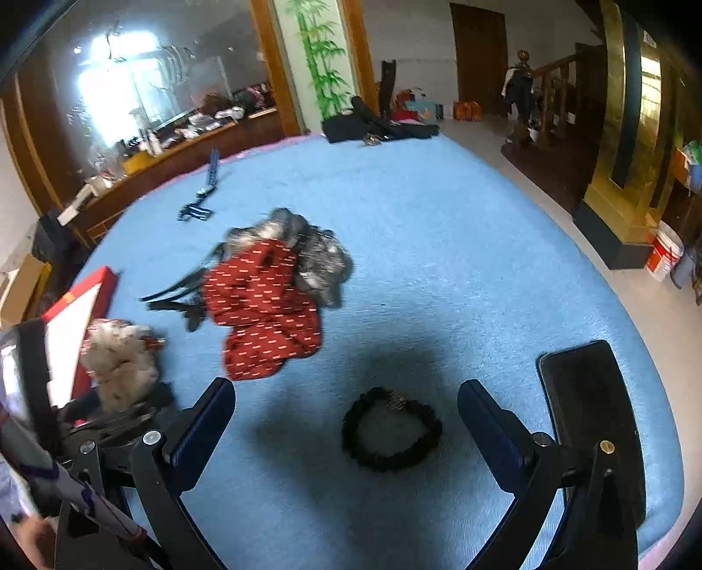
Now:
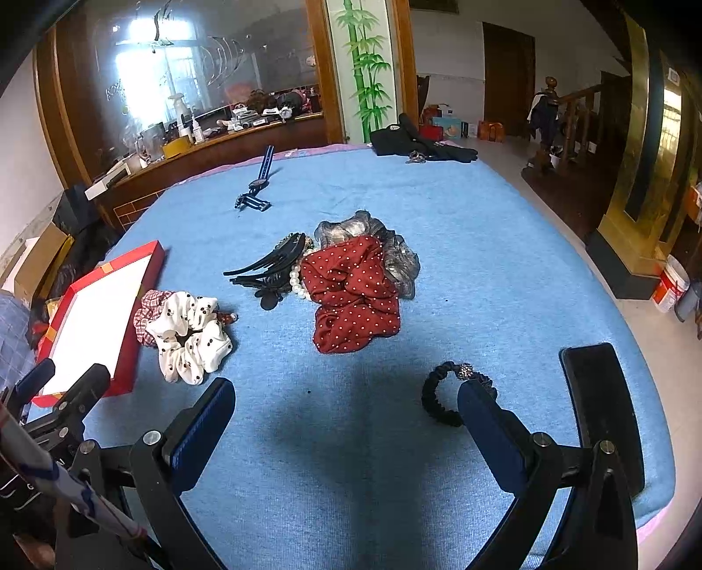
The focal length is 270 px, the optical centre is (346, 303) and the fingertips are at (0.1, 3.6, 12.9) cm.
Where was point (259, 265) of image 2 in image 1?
[179, 284]
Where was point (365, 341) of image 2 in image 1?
[275, 366]
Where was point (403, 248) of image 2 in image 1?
[332, 246]
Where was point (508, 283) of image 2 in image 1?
[469, 275]
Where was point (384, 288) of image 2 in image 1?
[285, 302]
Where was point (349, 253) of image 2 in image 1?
[249, 264]
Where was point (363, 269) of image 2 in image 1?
[262, 282]
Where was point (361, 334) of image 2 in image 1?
[268, 358]
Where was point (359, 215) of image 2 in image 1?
[277, 214]
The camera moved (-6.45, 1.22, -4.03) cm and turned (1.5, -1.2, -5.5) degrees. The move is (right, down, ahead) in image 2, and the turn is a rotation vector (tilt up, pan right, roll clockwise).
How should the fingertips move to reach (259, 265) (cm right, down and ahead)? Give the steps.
In image 1: (179, 284)
Lens distortion: too large to triangulate
Depth ≈ 28.3 cm
Right of the camera ≈ -9.5 cm
Down from the camera ≈ -4.2 cm
From the fingertips = (right, down, depth) - fingertips = (-9.5, -4.2, 28.3) - (0.1, 3.6, 12.9) = (-9.6, -7.8, 15.4) cm
If I closed now, would that point be between the fingertips? no
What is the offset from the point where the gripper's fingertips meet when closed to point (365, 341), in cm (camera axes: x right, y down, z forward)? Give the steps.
In image 1: (275, 366)
Lens distortion: small
With the camera's turn undone = (275, 366) rotated by (-1.5, 1.2, 5.5) degrees = (275, 366)
Disparity in x = 275 - 365 = -90 px
Pixels from centre = 275 - 346 = -71 px
Depth = (focal length × move right - pixels from centre × move ahead) / disparity = (270 × (-6.45) - (-71) × (-4.03)) / (-90) = (-1741.5 - 286.13) / (-90) = -2027.63 / (-90) = 22.5 cm
Right of the camera = (x - centre x) × depth / focal length = (365 - 346) × 22.5 / 270 = 1.6 cm
Down from the camera = (y - centre y) × depth / focal length = (341 - 303) × 22.5 / 270 = 3.2 cm
From the fingertips = (right, down, depth) - fingertips = (1.6, 3.2, 22.5) - (0.1, 3.6, 12.9) = (1.5, -0.4, 9.6) cm
If I closed now, would that point be between the fingertips? no
